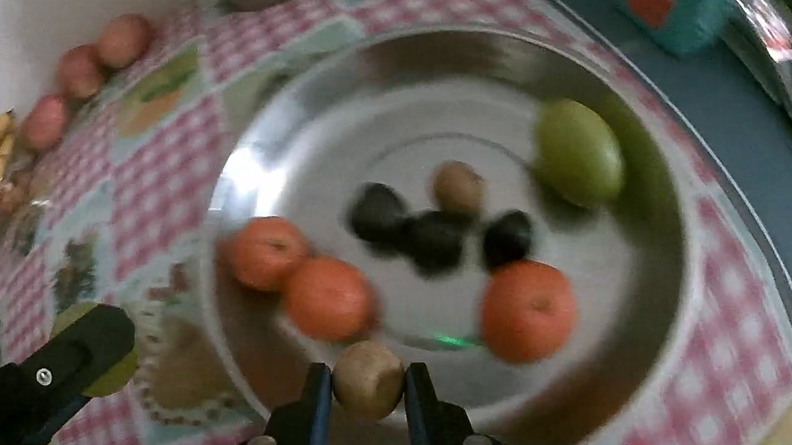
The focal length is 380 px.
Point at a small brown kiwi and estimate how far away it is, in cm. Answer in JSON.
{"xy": [366, 372], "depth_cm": 11.2}
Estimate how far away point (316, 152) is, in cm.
20.4
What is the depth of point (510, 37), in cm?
15.8
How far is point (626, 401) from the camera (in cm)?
10.5
